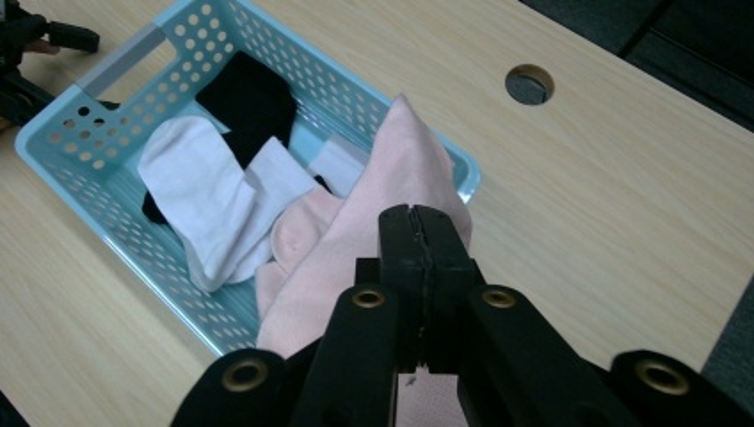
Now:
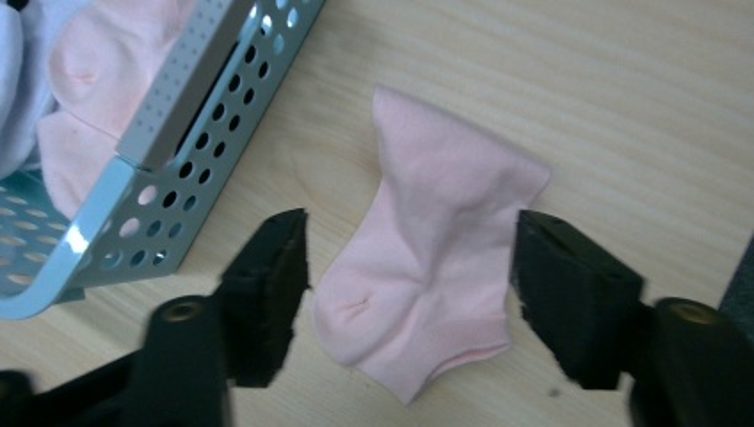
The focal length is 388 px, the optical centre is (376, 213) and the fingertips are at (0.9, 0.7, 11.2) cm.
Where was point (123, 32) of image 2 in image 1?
[318, 219]
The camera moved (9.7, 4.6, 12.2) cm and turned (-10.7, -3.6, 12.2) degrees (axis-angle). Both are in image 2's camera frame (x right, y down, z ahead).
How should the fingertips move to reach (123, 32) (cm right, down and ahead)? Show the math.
Same point in image 1: (318, 219)
Lens distortion: small
With the camera's turn undone = (318, 219) rotated by (10.7, 3.6, -12.2) degrees = (337, 156)
Disparity in x = 337 - 123 = 214 px
Pixels from centre = 337 - 376 = -39 px
Depth = (focal length * move right - pixels from centre * move ahead) / disparity = (388 * 9.7 - (-39) * 12.2) / 214 = (3763.6 - (-475.8)) / 214 = 4239.4 / 214 = 19.8 cm
Right of the camera: about -13.1 cm
Down from the camera: about -9.3 cm
From the fingertips = (right, down, depth) - fingertips = (-13.1, -9.3, 19.8) - (0.9, 0.7, 11.2) = (-14.0, -10.0, 8.6) cm
Between the fingers? no
